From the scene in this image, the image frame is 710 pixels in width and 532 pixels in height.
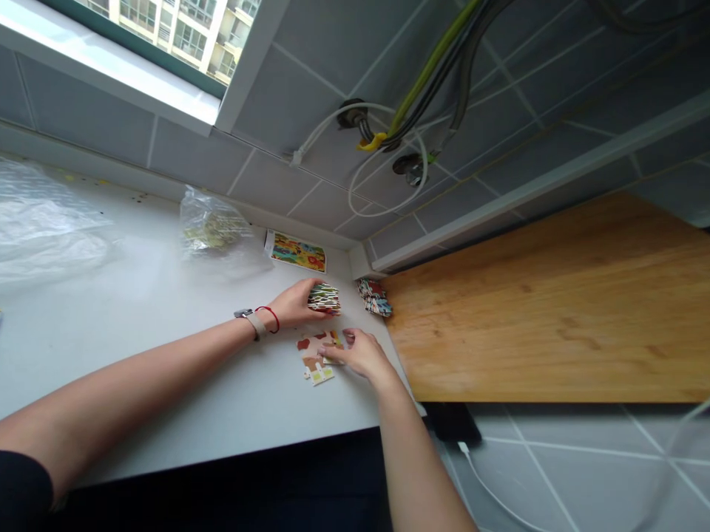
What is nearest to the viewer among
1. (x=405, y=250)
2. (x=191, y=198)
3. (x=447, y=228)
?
(x=191, y=198)

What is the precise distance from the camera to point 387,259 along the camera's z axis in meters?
0.64

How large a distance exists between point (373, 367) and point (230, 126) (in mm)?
543

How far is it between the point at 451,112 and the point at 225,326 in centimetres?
56.0

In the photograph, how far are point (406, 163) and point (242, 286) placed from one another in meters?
0.45

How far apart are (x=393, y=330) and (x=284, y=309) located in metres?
0.34

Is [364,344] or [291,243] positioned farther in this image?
[291,243]

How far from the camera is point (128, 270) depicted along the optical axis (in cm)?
28.0

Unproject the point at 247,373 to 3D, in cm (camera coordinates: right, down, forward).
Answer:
(-16.0, 21.3, 32.4)

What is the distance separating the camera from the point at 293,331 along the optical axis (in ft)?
1.40

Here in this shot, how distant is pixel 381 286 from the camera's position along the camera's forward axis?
67.6cm

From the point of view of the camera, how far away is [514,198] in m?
0.48

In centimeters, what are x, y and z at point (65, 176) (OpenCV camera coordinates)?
(-48.3, -20.1, 27.8)

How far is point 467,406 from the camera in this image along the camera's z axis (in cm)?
52.4

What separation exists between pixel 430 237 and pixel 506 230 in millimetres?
151

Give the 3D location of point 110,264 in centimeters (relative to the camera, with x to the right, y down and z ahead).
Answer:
(-35.6, -0.2, 26.6)

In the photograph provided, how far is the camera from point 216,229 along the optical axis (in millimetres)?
398

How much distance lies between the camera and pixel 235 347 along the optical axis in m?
0.29

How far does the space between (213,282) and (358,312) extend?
1.186ft

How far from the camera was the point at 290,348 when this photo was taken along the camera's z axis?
0.40 meters

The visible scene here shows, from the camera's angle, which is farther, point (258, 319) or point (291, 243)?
point (291, 243)

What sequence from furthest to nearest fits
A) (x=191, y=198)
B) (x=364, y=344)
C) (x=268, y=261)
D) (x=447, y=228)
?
(x=447, y=228)
(x=268, y=261)
(x=364, y=344)
(x=191, y=198)
